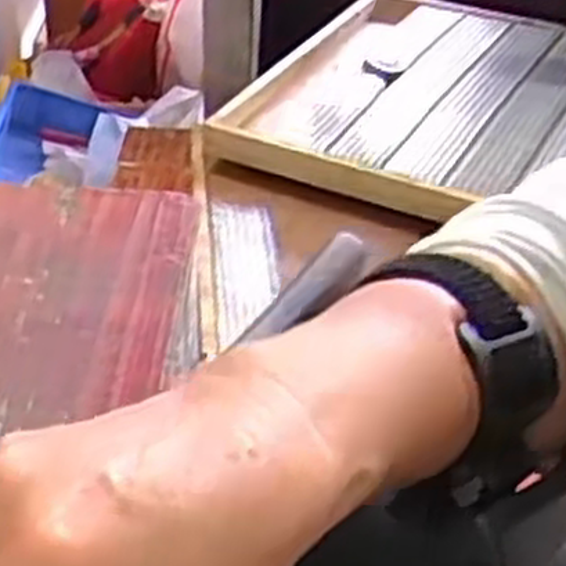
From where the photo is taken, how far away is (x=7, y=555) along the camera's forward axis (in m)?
0.221

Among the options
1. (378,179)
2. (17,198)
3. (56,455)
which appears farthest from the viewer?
(378,179)

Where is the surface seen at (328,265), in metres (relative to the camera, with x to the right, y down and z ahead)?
(0.016, -0.006, 0.384)

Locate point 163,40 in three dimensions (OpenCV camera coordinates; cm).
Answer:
(-21.1, -42.5, 193.1)

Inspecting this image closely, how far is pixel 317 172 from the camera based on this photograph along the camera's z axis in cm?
98.7

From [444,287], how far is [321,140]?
691 mm

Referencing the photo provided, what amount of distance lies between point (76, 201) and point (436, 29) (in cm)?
76.6

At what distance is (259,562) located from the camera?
0.806 ft

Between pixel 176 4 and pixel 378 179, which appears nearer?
pixel 378 179

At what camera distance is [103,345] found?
18.41 inches

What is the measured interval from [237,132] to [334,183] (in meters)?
0.104

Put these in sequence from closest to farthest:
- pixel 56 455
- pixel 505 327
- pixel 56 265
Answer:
pixel 56 455, pixel 505 327, pixel 56 265

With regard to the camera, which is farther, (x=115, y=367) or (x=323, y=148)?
(x=323, y=148)

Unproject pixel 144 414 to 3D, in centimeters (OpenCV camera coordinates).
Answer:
(-3.5, 3.3, 27.1)

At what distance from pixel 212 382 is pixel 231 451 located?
0.100 feet

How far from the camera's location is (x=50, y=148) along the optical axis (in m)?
1.600

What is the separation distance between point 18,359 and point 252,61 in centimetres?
83.6

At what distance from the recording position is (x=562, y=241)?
0.347 m

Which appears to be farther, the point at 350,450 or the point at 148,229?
the point at 148,229

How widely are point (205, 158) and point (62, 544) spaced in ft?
2.687

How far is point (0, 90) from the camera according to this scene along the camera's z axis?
162.4cm

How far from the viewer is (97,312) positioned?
48.5 centimetres

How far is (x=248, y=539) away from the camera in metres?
0.244
